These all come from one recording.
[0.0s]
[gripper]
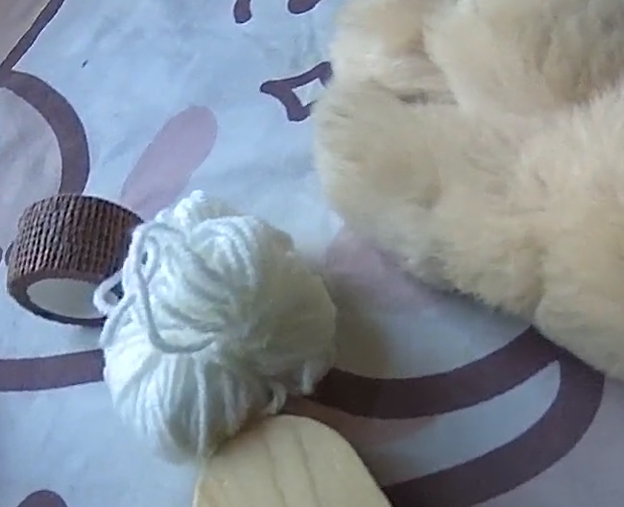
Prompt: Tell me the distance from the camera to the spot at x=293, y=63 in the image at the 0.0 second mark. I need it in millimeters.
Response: The spot at x=293, y=63 in the image at the 0.0 second mark has a depth from the camera of 231 millimetres.

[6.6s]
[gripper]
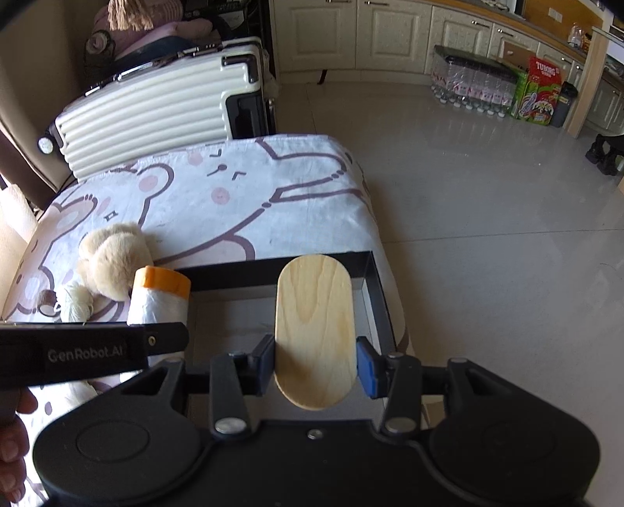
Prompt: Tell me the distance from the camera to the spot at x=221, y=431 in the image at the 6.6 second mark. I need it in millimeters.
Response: The distance between the camera and the spot at x=221, y=431 in the image at the 6.6 second mark comes out to 53 millimetres.

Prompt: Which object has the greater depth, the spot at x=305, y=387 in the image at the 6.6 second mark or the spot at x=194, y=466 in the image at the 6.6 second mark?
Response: Of the pair the spot at x=305, y=387 in the image at the 6.6 second mark and the spot at x=194, y=466 in the image at the 6.6 second mark, the one farther out is the spot at x=305, y=387 in the image at the 6.6 second mark.

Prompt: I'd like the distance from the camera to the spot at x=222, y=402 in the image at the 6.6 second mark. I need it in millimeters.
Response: Measured from the camera, the spot at x=222, y=402 in the image at the 6.6 second mark is 65 millimetres away.

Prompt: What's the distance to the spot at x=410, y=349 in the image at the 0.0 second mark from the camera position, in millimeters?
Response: The camera sees the spot at x=410, y=349 in the image at the 0.0 second mark at a depth of 172 millimetres.

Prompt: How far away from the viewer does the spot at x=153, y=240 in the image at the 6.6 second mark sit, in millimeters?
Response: Relative to the camera, the spot at x=153, y=240 in the image at the 6.6 second mark sits at a depth of 336 millimetres.

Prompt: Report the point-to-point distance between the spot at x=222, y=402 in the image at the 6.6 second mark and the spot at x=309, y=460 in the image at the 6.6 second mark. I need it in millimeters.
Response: Measured in 3D, the distance from the spot at x=222, y=402 in the image at the 6.6 second mark to the spot at x=309, y=460 in the image at the 6.6 second mark is 29 millimetres.

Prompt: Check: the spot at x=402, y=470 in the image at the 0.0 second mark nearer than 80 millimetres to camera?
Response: no

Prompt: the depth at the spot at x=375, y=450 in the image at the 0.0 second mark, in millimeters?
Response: Seen from the camera, the spot at x=375, y=450 in the image at the 0.0 second mark lies at a depth of 161 millimetres.

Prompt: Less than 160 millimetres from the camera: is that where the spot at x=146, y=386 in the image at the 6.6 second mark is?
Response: yes

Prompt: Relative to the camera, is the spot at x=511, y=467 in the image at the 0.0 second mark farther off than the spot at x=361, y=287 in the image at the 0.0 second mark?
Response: no

